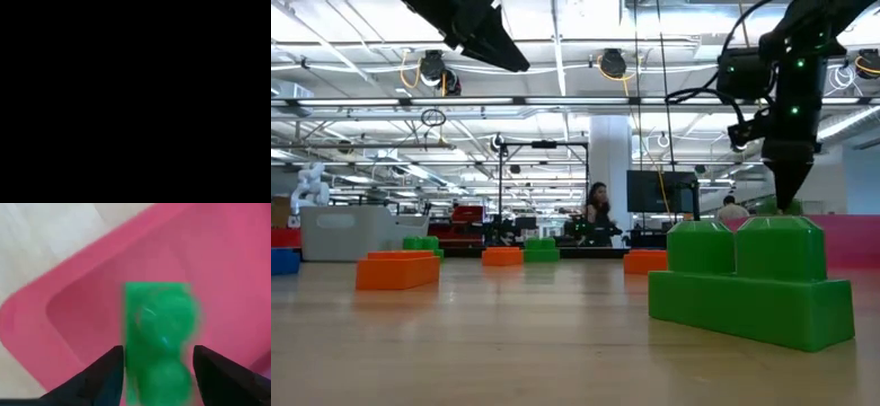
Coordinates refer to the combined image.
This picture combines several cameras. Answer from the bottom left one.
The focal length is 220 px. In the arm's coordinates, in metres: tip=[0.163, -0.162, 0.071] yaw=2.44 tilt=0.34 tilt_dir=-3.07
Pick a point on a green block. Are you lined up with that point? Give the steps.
Green block: pixel (157, 349)
Spot straight below the gripper: (158, 353)
Gap right in the image: about -0.008 m
Gap up in the image: about 0.008 m
Image right, in the arm's axes = (cos(yaw), sin(yaw)) = (cos(2.44), sin(2.44)) = (-0.764, 0.645)
Image up, in the arm's axes = (-sin(yaw), cos(yaw)) = (-0.645, -0.764)
Move = gap right * image right + gap up * image up = -0.008 * (-0.764, 0.645) + 0.008 * (-0.645, -0.764) = (0.001, -0.011) m
New position = tip + move = (0.163, -0.162) + (0.001, -0.011) = (0.164, -0.173) m
Length of the move = sqrt(0.001^2 + (-0.011)^2) = 0.011 m
Lined up (within 0.02 m)? 0.011 < 0.02, so yes
